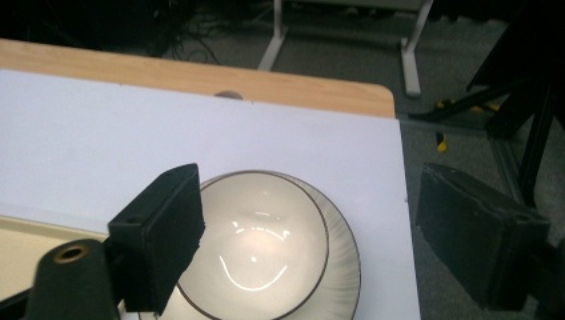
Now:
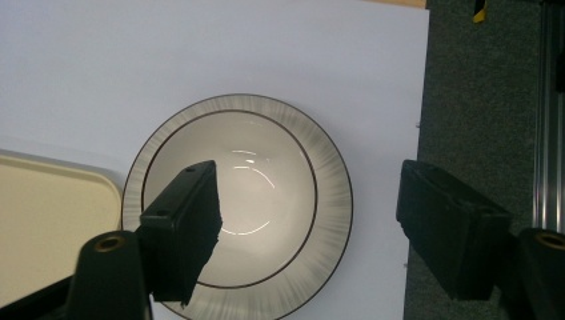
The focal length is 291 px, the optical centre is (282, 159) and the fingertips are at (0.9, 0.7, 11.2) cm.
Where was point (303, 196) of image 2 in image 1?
[314, 249]
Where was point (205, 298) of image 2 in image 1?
out of view
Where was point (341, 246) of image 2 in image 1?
[353, 302]
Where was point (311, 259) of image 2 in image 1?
[321, 318]
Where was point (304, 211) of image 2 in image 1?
[315, 262]
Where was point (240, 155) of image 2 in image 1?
[255, 216]
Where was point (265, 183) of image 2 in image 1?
[278, 243]
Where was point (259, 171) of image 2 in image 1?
[272, 232]
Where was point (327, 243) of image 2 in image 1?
[337, 302]
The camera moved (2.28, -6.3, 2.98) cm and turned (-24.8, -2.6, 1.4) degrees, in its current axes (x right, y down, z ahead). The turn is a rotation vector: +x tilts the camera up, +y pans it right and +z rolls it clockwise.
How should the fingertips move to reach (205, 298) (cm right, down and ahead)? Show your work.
Match in image 1: out of view, so can't triangulate
Estimated depth ≈ 22.5 cm
Right of the camera = (x - centre x) · depth / focal length = (205 - 282) · 22.5 / 291 = -6.0 cm
Down from the camera = (y - centre y) · depth / focal length = (298 - 159) · 22.5 / 291 = 10.7 cm
From the fingertips = (right, down, depth) - fingertips = (-6.0, 10.7, 22.5) - (0.9, 0.7, 11.2) = (-6.9, 10.0, 11.3) cm
Between the fingers? no
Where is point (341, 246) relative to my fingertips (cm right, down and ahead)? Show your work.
Match in image 1: (353, 302)
Lens distortion: small
Corrected for the turn = (353, 302) rotated by (24.8, 2.6, -1.4) degrees = (361, 165)
Parallax in y = 165 - 246 = -81 px
Pixels from centre = 165 - 159 = 6 px
Depth = (focal length · move down - pixels from centre · move ahead) / parallax = (291 · (-6.3) - 6 · 2.98) / (-81) = (-1833.3 - 17.88) / (-81) = -1851.18 / (-81) = 22.9 cm
Right of the camera = (x - centre x) · depth / focal length = (341 - 282) · 22.9 / 291 = 4.6 cm
Down from the camera = (y - centre y) · depth / focal length = (246 - 159) · 22.9 / 291 = 6.8 cm
From the fingertips = (right, down, depth) - fingertips = (4.6, 6.8, 22.9) - (0.9, 0.7, 11.2) = (3.7, 6.1, 11.7) cm
Between the fingers? no
